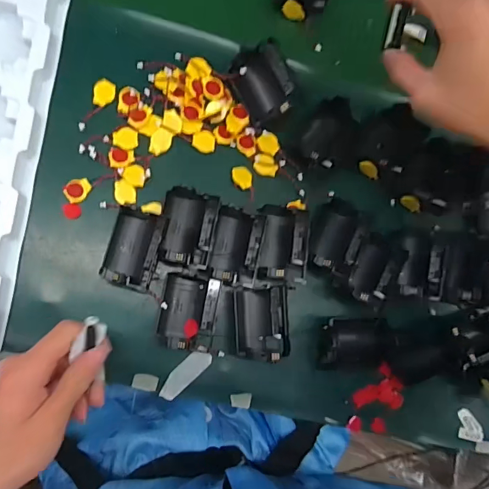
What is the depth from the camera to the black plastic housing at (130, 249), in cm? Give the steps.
Edges: (145, 212), (121, 287)
Actual span parallel to the image plane ≈ 7.5 cm
Span in pixels = √((145 - 121)² + (287 - 212)²) = 79 px
Focal length ≈ 420 px
Distance = focal length · actual span / span in pixels = 420 · 7.5 / 79 = 39.9 cm
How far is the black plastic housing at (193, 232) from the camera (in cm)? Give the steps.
Edges: (194, 190), (179, 267)
Actual span parallel to the image plane ≈ 7.5 cm
Span in pixels = √((194 - 179)² + (267 - 190)²) = 78 px
Distance = focal length · actual span / span in pixels = 420 · 7.5 / 78 = 40.4 cm
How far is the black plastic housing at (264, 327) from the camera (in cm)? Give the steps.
Edges: (265, 284), (265, 361)
Actual span parallel to the image plane ≈ 7.7 cm
Span in pixels = 361 - 284 = 77 px
Distance = focal length · actual span / span in pixels = 420 · 7.7 / 77 = 42.0 cm
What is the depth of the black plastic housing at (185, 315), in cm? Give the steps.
Edges: (194, 276), (179, 350)
Actual span parallel to the image plane ≈ 7.3 cm
Span in pixels = √((194 - 179)² + (350 - 276)²) = 76 px
Distance = focal length · actual span / span in pixels = 420 · 7.3 / 76 = 40.3 cm
